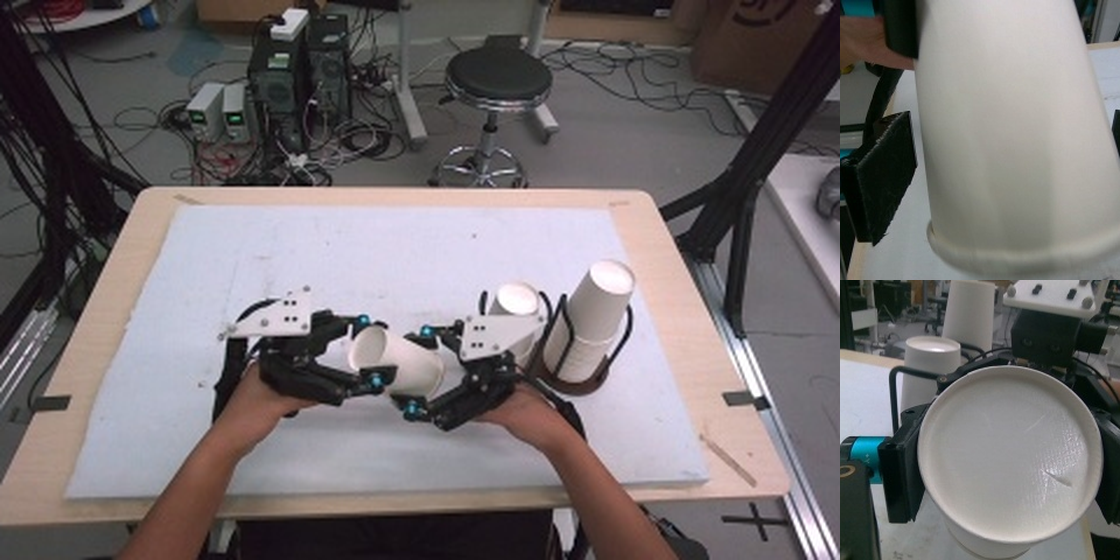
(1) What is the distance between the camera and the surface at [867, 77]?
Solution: 2310 mm
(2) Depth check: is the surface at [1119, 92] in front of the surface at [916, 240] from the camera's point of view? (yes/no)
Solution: no
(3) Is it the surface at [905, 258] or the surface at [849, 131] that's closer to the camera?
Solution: the surface at [905, 258]
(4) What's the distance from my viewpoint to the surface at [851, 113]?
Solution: 1799 mm
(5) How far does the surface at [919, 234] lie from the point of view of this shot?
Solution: 198 mm
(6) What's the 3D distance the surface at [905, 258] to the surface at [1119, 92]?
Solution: 349 mm
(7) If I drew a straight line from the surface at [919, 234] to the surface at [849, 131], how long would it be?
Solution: 1556 mm
